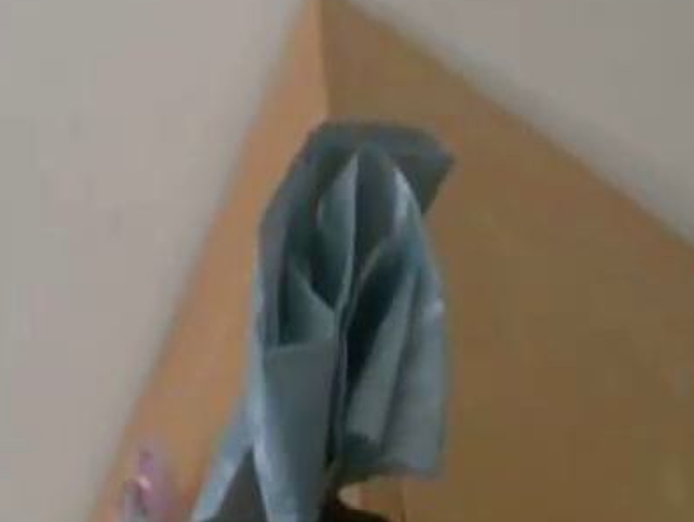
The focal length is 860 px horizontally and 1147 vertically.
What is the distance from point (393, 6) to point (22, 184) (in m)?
0.215

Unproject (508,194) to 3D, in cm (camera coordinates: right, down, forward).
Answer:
(6.9, -2.1, 39.9)

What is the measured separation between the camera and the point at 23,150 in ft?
1.528

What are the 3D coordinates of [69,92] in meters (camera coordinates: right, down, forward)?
(-0.150, -0.069, 0.458)

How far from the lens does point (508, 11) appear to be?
47.3 cm

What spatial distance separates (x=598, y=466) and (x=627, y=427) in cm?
3.7

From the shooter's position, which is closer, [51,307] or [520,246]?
[520,246]

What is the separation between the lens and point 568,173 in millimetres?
479

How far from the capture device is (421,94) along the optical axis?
0.434 metres

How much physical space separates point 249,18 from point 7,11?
125mm

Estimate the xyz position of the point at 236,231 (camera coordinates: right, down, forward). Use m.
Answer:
(-0.056, -0.011, 0.431)

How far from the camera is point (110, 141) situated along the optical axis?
1.544 ft

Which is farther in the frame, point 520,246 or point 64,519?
point 64,519

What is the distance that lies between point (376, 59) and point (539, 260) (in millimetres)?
115

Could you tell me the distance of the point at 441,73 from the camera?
1.530 ft

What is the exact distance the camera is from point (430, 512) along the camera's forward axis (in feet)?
0.682

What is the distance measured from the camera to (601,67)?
49.0 centimetres

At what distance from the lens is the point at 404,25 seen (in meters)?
0.469

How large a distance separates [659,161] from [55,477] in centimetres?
39.6

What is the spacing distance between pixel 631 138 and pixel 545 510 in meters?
0.303
